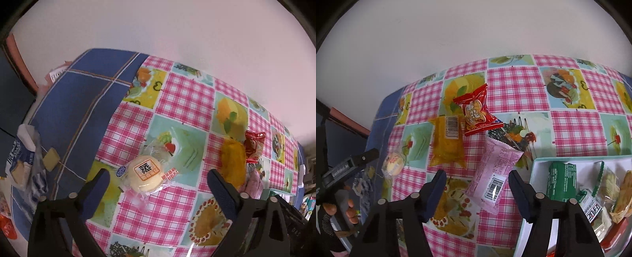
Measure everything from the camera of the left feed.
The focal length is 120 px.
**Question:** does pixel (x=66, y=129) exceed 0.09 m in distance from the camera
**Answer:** Yes.

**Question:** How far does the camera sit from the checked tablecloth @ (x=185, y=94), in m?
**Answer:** Looks like 0.26 m.

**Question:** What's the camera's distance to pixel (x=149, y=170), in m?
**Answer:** I'd say 0.16 m.

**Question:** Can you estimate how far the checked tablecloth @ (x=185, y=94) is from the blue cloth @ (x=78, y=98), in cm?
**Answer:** My estimate is 25 cm.

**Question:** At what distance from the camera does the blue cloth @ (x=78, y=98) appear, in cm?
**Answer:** The blue cloth @ (x=78, y=98) sits about 24 cm away.

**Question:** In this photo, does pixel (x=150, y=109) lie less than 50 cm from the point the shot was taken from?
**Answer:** Yes.

